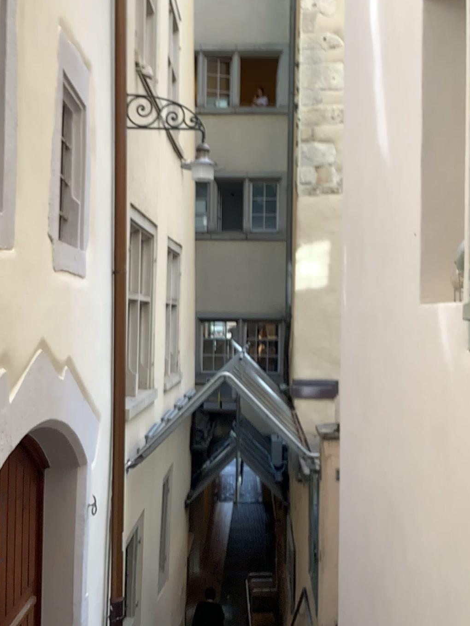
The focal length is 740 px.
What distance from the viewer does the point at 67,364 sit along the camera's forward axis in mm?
4102

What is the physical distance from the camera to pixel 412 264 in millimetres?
2990

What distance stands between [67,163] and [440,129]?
85.2 inches

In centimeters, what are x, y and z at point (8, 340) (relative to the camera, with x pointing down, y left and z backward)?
(11, 94, -309)

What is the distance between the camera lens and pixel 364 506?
161 inches

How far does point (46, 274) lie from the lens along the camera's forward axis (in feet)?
12.1

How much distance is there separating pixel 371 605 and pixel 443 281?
6.57ft

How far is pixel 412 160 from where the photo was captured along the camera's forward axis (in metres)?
2.94

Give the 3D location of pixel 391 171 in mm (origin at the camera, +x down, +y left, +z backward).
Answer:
(-624, -689, -3248)

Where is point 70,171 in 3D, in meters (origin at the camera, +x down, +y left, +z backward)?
(-0.79, 0.92, -4.15)

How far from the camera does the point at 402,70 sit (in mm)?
3102

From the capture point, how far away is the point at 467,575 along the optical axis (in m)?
2.16

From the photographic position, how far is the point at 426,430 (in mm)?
2727

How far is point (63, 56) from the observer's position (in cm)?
392
